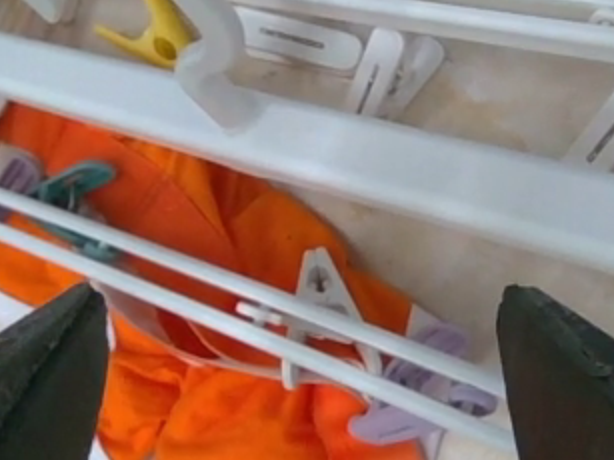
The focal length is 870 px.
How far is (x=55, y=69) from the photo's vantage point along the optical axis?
1.089 ft

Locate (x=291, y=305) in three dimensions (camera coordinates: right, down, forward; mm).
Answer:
(-5, 23, 271)

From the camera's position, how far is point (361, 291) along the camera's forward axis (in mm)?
303

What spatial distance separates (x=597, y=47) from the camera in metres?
0.249

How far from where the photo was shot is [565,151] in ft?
0.947

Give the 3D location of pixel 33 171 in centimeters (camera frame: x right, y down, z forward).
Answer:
(-11.4, -2.5, 36.3)

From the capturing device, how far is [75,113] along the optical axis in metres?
0.327

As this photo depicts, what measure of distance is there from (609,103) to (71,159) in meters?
0.205

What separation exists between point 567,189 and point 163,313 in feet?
0.516

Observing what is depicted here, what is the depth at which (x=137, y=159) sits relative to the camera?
0.323 meters

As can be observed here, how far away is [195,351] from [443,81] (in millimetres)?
133

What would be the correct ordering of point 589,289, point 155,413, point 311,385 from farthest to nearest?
point 155,413
point 311,385
point 589,289

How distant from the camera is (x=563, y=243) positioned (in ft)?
0.750

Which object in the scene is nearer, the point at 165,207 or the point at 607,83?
the point at 607,83

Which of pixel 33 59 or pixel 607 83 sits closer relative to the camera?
pixel 607 83

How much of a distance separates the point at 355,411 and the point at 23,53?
189mm

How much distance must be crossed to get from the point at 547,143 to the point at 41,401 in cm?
21.9

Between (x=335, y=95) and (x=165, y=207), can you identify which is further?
(x=335, y=95)

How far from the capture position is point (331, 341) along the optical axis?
0.917ft

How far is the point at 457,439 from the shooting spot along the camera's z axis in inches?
11.50

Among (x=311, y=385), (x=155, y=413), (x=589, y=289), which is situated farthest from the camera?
(x=155, y=413)

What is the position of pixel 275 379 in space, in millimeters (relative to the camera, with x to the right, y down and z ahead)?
(-11, 51, 302)

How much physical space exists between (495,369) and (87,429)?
0.595 feet
